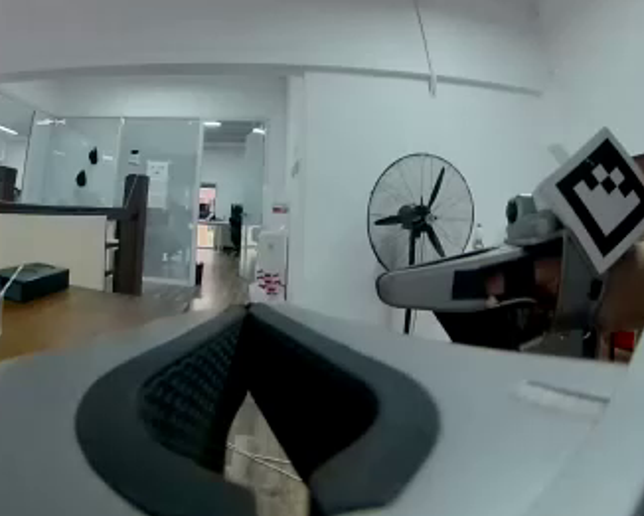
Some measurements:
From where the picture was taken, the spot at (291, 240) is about 298.6 cm away.
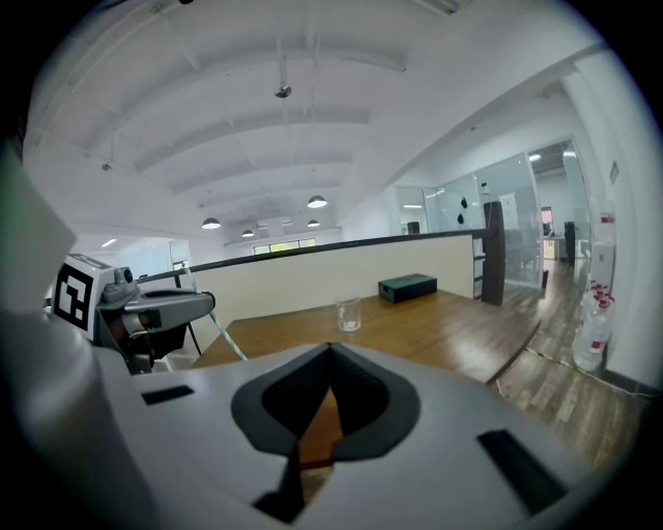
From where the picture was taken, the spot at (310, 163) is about 361.0 cm away.
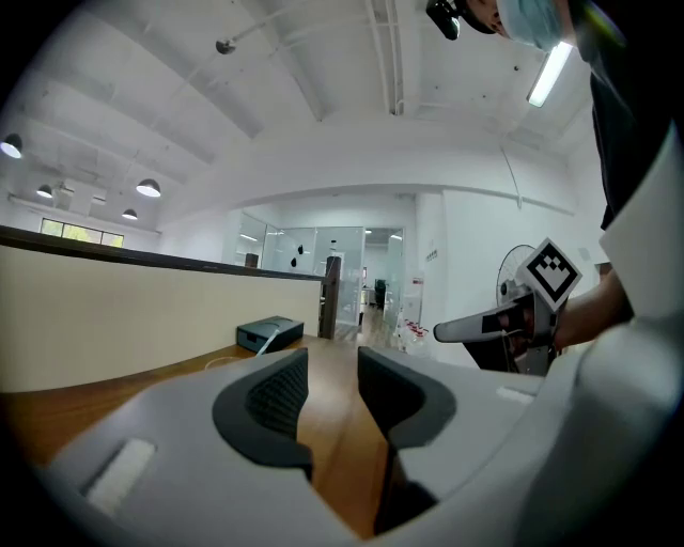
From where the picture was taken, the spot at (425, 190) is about 167.3 cm away.
